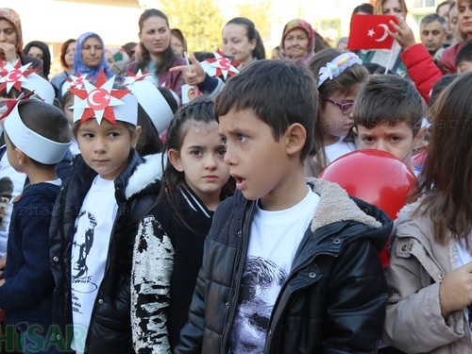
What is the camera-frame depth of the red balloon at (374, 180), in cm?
256.6
